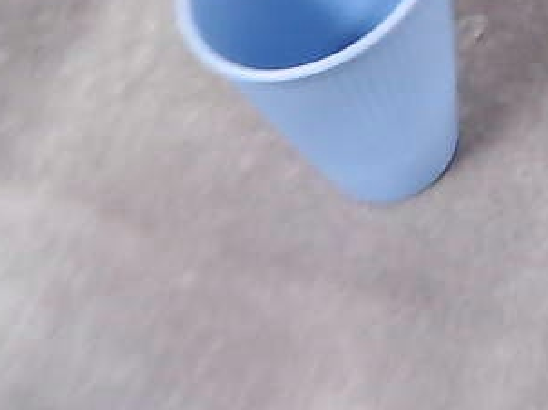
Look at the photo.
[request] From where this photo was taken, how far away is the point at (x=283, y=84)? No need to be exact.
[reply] 24cm
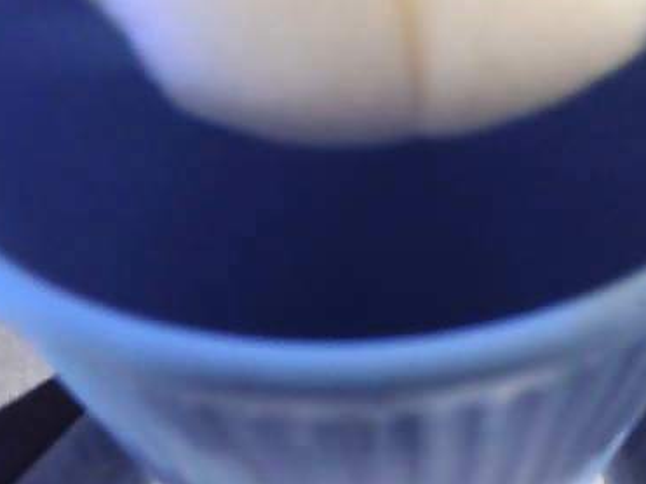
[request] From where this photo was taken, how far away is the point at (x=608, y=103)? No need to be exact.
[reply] 10cm
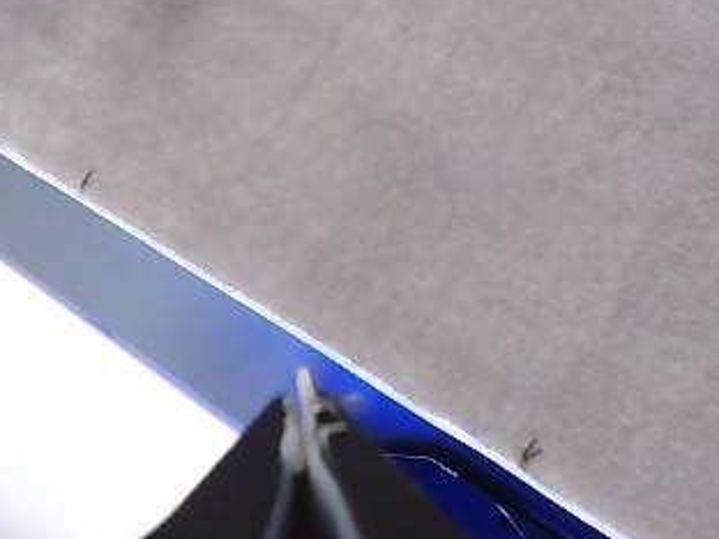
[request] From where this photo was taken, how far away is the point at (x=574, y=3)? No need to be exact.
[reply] 37cm
